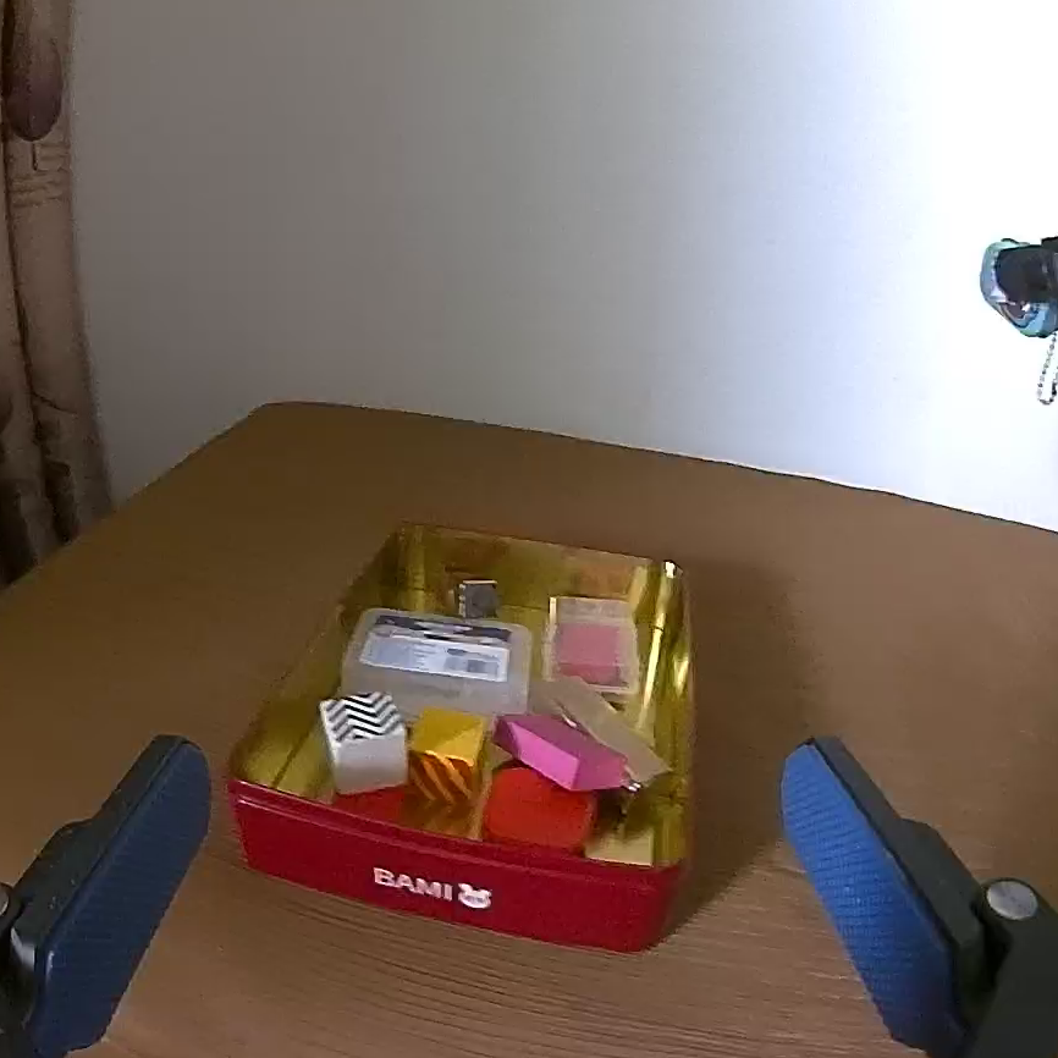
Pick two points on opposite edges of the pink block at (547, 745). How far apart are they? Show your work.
True size ≈ 6.3 cm
Edge pixels: (502, 719), (619, 786)
Apparent size = sqrt((619 - 502)^2 + (786 - 719)^2) = 135 px
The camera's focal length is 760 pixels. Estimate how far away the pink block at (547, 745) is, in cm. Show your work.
Depth = focal length * true size / apparent size = 760 * 6.3 / 135 = 35.5 cm
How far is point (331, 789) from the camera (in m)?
0.326
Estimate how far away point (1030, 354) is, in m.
0.563
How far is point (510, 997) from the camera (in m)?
0.246
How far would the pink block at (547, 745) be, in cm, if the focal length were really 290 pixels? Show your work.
Depth = focal length * true size / apparent size = 290 * 6.3 / 135 = 13.5 cm
